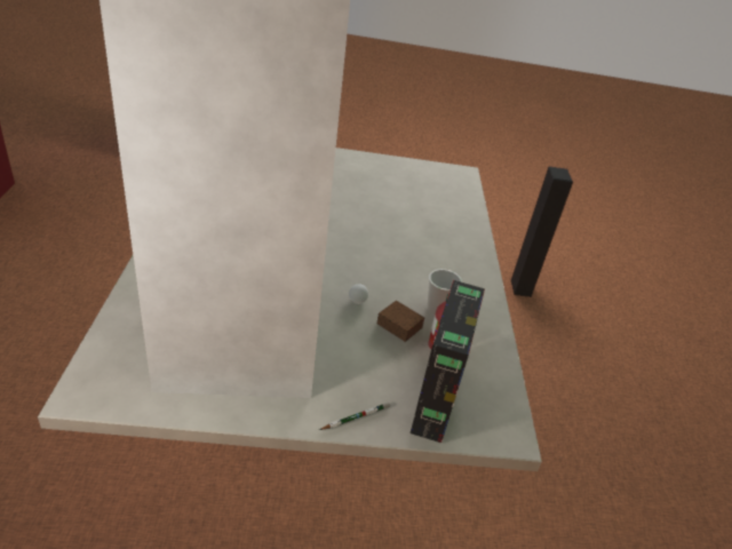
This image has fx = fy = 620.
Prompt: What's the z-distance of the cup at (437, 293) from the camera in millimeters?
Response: 1211

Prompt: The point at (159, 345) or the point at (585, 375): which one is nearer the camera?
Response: point at (159, 345)

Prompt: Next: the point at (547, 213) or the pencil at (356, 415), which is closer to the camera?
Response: pencil at (356, 415)

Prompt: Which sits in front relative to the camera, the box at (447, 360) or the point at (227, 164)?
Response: point at (227, 164)

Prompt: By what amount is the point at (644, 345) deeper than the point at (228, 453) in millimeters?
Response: 597

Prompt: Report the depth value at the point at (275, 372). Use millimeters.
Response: 1004

